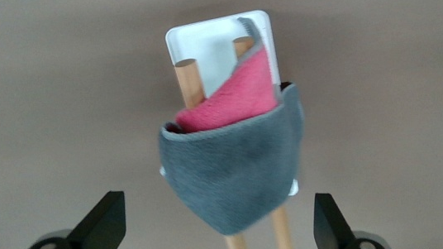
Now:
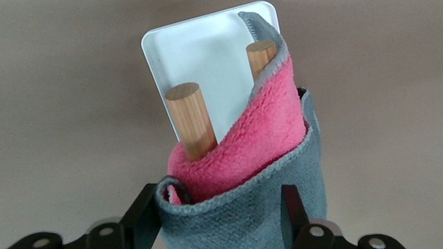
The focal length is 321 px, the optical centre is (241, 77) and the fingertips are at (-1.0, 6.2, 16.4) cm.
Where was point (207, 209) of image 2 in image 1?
[195, 139]
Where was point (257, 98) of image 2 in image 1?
[235, 73]
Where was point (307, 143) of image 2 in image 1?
[276, 113]
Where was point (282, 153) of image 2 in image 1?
[253, 114]
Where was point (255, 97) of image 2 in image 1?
[234, 71]
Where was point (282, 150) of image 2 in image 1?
[253, 113]
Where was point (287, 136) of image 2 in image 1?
[256, 103]
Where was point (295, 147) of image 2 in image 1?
[264, 113]
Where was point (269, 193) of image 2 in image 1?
[241, 141]
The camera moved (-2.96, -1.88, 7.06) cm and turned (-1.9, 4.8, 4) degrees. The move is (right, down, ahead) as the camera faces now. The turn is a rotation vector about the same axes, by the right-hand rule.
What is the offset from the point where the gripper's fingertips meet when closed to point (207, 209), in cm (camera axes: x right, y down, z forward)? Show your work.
In image 1: (195, 139)
Lens distortion: small
Without the rotation = (195, 139) rotated by (1.9, -4.8, -4) degrees = (172, 133)
Disparity in y = 133 − 209 = -76 px
Pixels from centre = 133 − 77 = 56 px
Depth = (focal length × move down − pixels from centre × move ahead) / disparity = (321 × (-1.88) − 56 × 7.06) / (-76) = (-603.48 − 395.36) / (-76) = -998.84 / (-76) = 13.1 cm
Right of the camera = (x − centre x) × depth / focal length = (207 − 241) × 13.1 / 321 = -1.4 cm
Down from the camera = (y − centre y) × depth / focal length = (209 − 77) × 13.1 / 321 = 5.4 cm
Offset = (right, down, depth) − fingertips = (-1.4, 5.4, 13.1) − (-1.0, 6.2, 16.4) = (-0.4, -0.8, -3.3) cm
Between the fingers? maybe
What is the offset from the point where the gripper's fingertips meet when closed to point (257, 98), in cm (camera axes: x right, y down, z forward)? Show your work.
In image 1: (235, 73)
Lens distortion: small
Without the rotation = (235, 73) rotated by (1.9, -4.8, -4) degrees = (207, 64)
Disparity in x = 207 − 257 = -50 px
Pixels from centre = 207 − 241 = -34 px
Depth = (focal length × move right − pixels from centre × move ahead) / disparity = (321 × (-2.96) − (-34) × 7.06) / (-50) = (-950.16 − (-240.04)) / (-50) = -710.12 / (-50) = 14.2 cm
Right of the camera = (x − centre x) × depth / focal length = (257 − 241) × 14.2 / 321 = 0.7 cm
Down from the camera = (y − centre y) × depth / focal length = (98 − 77) × 14.2 / 321 = 0.9 cm
Offset = (right, down, depth) − fingertips = (0.7, 0.9, 14.2) − (-1.0, 6.2, 16.4) = (1.7, -5.3, -2.2) cm
Between the fingers? no
